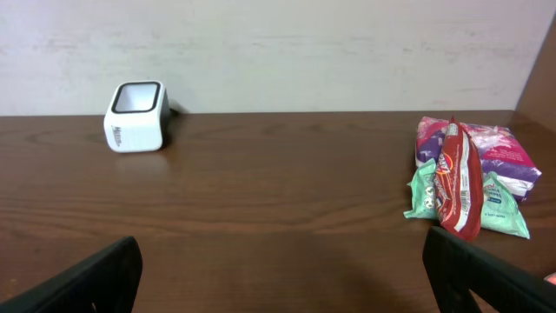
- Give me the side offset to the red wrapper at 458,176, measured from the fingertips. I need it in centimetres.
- Right 20 cm
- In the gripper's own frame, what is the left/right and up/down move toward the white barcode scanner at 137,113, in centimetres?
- Left 22 cm, down 5 cm
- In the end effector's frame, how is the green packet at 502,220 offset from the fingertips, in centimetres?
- Right 25 cm, down 12 cm, forward 18 cm
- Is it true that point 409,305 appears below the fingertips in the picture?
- Yes
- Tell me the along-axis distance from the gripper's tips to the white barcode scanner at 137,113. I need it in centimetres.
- 36 cm
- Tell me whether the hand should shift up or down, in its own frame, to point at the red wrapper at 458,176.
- Down
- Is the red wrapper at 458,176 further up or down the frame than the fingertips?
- Up
